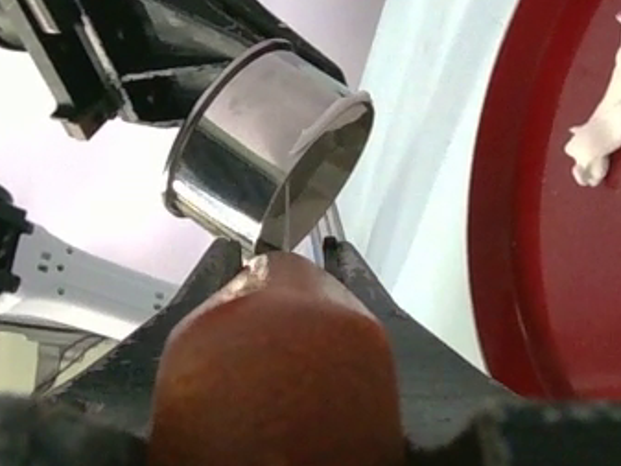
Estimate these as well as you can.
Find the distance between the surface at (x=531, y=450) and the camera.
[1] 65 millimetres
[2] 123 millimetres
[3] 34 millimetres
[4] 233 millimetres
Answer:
[3]
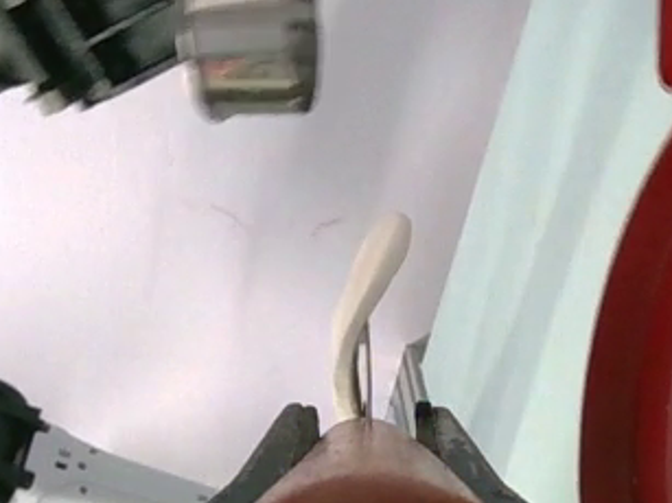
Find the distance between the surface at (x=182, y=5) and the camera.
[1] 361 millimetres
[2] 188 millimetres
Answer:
[1]
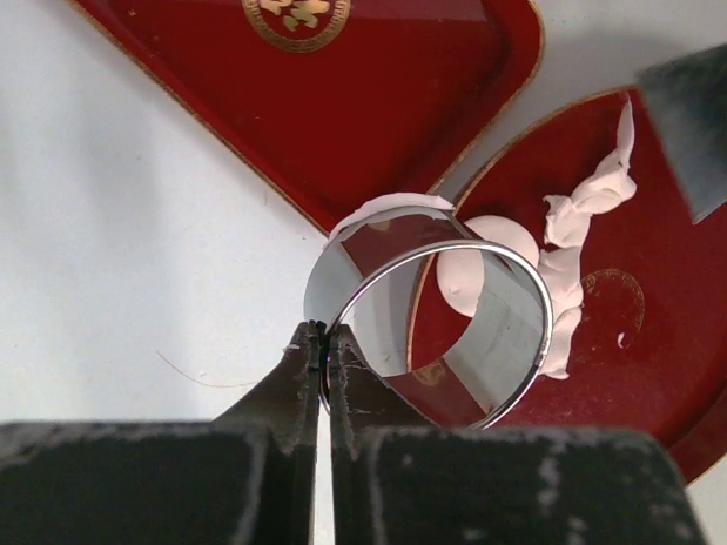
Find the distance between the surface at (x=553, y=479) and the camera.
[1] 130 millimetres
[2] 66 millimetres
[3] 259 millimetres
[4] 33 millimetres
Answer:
[4]
